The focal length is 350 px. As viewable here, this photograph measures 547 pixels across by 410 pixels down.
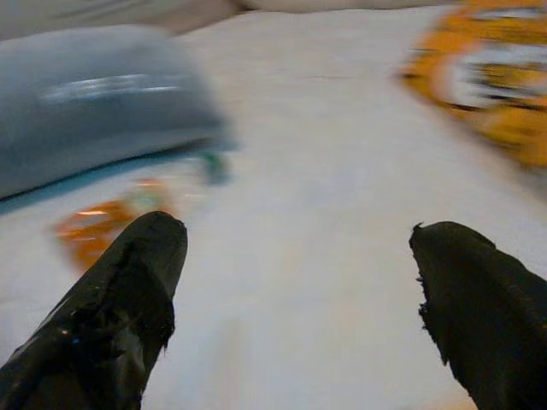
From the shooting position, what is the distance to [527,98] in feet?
1.058

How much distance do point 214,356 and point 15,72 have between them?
0.365m

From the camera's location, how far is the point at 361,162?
14.60 inches

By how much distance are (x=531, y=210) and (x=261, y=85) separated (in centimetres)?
43.7

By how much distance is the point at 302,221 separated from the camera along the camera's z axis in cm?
31.2

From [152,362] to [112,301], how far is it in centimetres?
1.9

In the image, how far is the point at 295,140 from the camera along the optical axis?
42.8cm

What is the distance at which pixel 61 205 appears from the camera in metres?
0.382

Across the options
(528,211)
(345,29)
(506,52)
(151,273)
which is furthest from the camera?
(345,29)

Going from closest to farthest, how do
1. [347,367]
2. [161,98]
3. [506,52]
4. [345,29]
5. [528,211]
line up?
[347,367], [528,211], [161,98], [506,52], [345,29]

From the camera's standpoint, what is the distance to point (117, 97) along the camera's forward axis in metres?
0.377

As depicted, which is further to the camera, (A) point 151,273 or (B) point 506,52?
(B) point 506,52

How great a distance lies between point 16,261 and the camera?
1.082 feet

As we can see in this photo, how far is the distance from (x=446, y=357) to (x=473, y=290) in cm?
2.2

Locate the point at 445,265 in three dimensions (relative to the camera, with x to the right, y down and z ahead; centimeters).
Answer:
(4.2, 1.5, 8.5)

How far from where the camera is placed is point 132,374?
2.57 inches

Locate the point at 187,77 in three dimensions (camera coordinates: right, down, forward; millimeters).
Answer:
(-100, -147, 401)

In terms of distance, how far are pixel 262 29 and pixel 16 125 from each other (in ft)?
2.320

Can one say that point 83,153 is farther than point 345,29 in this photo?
No

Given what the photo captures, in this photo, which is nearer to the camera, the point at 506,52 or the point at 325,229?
the point at 325,229

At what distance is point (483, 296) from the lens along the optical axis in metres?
0.071

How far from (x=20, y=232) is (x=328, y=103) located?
0.408 m

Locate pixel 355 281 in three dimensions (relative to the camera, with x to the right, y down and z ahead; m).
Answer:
(0.060, 0.057, 0.254)
